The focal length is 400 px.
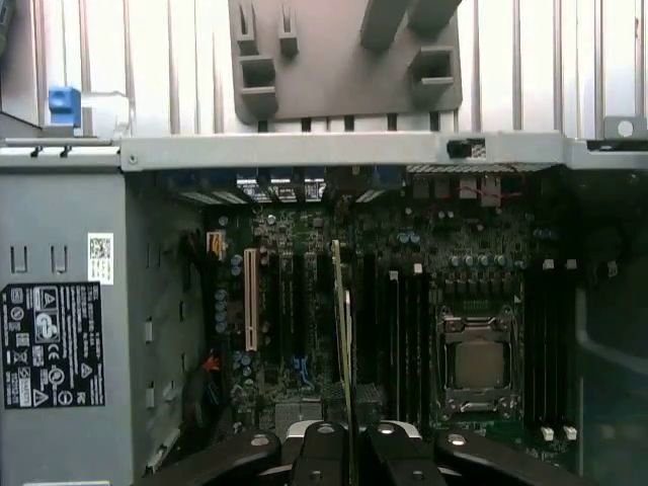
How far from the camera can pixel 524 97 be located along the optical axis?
373 millimetres

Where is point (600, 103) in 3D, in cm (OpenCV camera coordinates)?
(26.4, -13.8, 37.6)

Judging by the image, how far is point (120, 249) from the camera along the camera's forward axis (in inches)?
7.97

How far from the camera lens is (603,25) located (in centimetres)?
37.5

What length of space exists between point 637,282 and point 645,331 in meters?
0.036

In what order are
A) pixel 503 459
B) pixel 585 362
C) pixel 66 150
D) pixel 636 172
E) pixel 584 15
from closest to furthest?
pixel 503 459 < pixel 66 150 < pixel 636 172 < pixel 585 362 < pixel 584 15

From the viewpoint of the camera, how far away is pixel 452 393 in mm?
353

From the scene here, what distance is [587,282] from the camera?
348mm

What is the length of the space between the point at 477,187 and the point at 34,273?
1.008 feet

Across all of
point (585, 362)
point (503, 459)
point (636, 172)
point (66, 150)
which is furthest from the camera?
point (585, 362)

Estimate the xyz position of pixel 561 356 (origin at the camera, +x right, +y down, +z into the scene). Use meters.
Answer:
(0.216, 0.097, 0.359)

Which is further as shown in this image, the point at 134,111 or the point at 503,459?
the point at 134,111

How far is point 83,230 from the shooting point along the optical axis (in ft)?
0.659

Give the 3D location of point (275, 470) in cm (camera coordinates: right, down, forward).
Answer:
(-1.2, 5.5, 9.9)

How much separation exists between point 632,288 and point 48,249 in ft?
1.267

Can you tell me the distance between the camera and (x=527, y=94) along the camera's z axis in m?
0.373

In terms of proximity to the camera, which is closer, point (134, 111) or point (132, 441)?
point (132, 441)

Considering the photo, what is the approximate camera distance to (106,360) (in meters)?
0.204

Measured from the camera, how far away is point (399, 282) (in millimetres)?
350

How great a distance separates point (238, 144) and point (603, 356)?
33.4 centimetres

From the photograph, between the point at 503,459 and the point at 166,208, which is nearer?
the point at 503,459

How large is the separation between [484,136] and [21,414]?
0.275m

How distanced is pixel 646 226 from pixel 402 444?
28.5 cm
